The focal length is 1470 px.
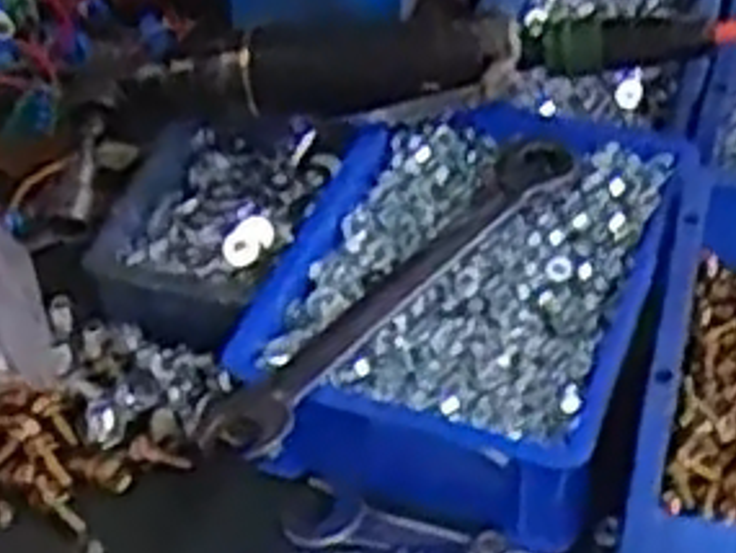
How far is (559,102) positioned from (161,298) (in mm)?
214

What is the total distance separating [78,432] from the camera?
0.60m

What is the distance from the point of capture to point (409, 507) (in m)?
0.59

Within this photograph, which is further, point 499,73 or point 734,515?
point 499,73

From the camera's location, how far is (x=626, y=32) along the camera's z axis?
0.61 meters

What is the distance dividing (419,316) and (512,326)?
3.8 centimetres

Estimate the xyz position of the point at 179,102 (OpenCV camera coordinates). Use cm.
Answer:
(-8.5, -7.9, 67.0)

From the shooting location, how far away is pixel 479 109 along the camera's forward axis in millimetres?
646

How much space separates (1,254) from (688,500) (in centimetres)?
28.1

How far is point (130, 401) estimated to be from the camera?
604mm

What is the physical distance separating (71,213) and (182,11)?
0.16 m

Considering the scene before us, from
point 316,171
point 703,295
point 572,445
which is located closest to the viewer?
point 572,445

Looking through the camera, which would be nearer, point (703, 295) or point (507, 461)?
point (507, 461)

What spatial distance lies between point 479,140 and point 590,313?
0.353 feet

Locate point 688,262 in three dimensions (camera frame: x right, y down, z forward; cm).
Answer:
(13.0, -0.6, 58.8)

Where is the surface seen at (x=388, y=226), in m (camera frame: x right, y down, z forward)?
(0.009, -0.021, 0.627)

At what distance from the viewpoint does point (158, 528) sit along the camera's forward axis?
58.2 centimetres

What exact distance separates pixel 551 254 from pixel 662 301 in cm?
6.5

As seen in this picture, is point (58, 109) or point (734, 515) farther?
point (58, 109)

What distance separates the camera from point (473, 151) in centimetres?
65.5

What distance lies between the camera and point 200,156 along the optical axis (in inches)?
26.75

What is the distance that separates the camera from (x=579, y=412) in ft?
1.78

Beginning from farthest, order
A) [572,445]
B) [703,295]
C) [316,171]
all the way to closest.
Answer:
[316,171], [703,295], [572,445]
